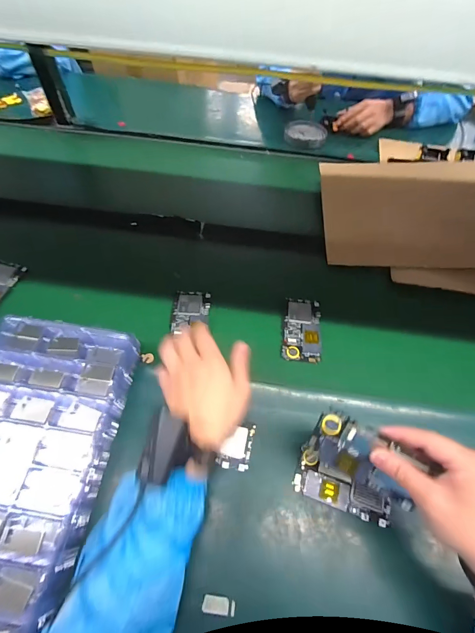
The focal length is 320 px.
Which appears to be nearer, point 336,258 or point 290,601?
point 290,601

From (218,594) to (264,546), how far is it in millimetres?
72

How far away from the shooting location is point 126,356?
1.580 ft

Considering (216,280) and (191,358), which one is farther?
(216,280)

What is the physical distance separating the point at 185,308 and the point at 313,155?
0.54 meters

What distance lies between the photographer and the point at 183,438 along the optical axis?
313 millimetres

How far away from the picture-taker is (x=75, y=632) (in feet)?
0.87

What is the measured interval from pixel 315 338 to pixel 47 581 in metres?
0.46

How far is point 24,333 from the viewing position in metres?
0.50

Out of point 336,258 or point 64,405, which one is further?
point 336,258

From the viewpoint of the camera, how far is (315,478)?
43.3 cm

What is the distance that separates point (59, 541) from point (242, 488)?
21.8cm

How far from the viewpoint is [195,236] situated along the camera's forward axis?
679mm

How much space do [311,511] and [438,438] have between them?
0.654 ft

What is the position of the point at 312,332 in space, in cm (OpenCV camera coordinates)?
(13.0, 2.7, 55.9)

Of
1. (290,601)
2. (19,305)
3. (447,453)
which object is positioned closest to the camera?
(447,453)

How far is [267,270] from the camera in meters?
0.69

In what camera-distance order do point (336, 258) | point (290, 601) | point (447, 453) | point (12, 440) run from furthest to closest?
point (336, 258) → point (12, 440) → point (290, 601) → point (447, 453)

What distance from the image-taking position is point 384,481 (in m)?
0.36

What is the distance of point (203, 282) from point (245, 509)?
1.316 ft

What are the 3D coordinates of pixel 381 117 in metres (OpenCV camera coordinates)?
(0.399, -0.550, 0.890)

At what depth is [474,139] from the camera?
1.00 meters

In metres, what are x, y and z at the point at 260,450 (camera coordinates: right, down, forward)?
(0.033, 0.188, 0.454)
